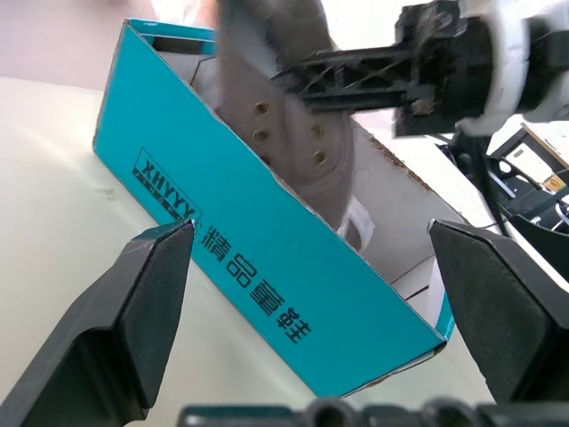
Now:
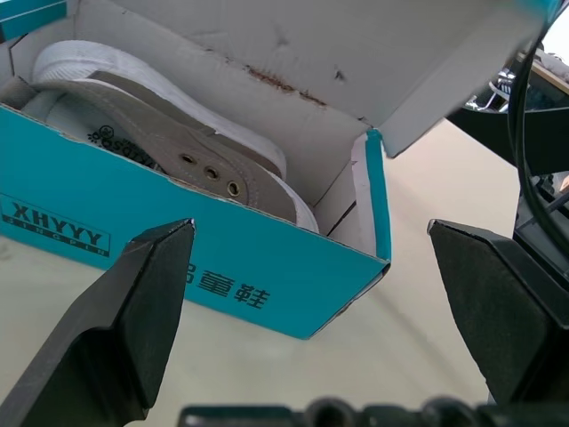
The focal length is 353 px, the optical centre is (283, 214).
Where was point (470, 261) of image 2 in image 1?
on the gripper
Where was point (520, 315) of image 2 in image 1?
on the gripper
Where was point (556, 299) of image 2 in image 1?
on the gripper
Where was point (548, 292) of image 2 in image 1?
on the gripper
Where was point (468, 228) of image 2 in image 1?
on the gripper
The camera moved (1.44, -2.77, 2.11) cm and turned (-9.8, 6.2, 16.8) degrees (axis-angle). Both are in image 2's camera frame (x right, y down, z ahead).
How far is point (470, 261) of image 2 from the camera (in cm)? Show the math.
Match in image 1: it moves with the camera, so can't triangulate
Depth ≈ 8.3 cm
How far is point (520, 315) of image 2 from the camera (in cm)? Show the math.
Match in image 1: it moves with the camera, so can't triangulate
Depth ≈ 6.6 cm
